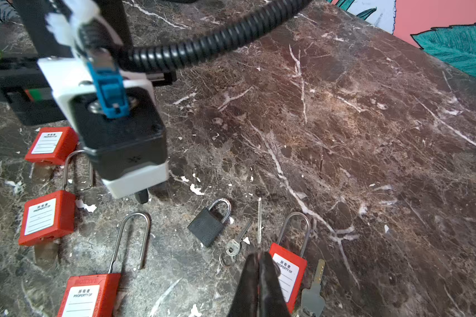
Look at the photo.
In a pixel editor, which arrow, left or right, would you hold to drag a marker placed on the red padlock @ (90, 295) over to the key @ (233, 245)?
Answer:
right
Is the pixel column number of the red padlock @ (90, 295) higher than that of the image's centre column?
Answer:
no
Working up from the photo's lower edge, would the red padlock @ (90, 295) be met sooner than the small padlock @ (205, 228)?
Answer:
yes
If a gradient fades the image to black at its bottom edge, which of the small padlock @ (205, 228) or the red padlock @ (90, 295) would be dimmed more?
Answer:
the red padlock
